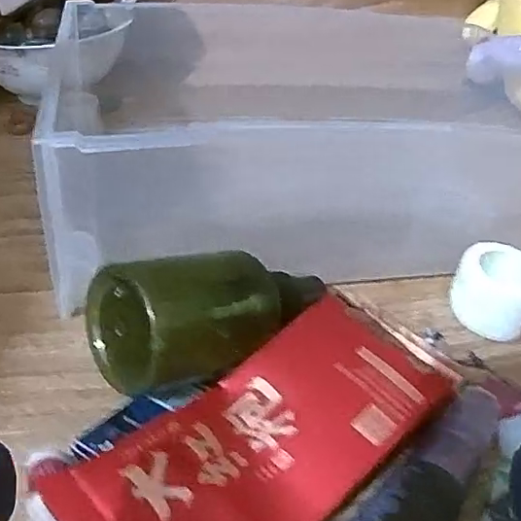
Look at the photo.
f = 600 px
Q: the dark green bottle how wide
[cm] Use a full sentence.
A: To grasp the dark green bottle, the gripper must open about 3.9 cm.
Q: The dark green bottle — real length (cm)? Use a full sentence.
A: Based on the photo, the length of the dark green bottle is estimated at 7.6 cm.
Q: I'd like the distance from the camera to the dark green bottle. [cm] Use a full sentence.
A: The camera's distance to the dark green bottle comes out to 17.2 cm.
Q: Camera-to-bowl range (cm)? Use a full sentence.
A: The bowl lies at roughly 31.0 cm from the camera.
